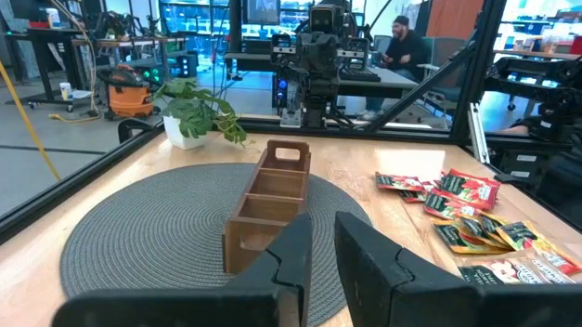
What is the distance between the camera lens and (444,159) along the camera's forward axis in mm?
667

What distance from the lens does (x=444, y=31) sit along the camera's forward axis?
306.1 centimetres

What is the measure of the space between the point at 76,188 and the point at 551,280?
621mm

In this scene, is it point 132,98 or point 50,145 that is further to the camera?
point 132,98

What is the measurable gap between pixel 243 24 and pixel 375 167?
0.901 meters

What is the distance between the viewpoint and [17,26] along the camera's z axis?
3.509 m

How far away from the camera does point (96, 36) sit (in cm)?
344.0

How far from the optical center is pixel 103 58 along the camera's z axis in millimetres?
3614

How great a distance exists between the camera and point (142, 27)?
12.159 feet

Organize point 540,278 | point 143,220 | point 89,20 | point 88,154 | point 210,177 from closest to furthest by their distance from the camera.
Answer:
point 540,278
point 143,220
point 210,177
point 88,154
point 89,20

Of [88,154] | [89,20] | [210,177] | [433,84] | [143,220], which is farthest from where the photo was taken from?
[89,20]

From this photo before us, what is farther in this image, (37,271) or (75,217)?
(75,217)

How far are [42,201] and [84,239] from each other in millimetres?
110

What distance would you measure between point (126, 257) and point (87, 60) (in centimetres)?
423.8

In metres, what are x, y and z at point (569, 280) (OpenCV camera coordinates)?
(0.286, 0.120, 0.302)

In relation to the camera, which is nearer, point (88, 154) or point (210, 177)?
point (210, 177)

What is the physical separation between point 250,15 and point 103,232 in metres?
1.065

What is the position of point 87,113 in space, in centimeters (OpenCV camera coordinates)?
(-240.8, -58.7, 355.0)

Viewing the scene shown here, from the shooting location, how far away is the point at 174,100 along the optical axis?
0.563 m

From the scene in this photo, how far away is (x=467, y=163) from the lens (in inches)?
25.61

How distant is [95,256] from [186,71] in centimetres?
414.6

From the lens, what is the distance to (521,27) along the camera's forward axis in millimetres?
3495

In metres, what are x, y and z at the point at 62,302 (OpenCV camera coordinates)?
(-0.212, 0.129, 0.275)
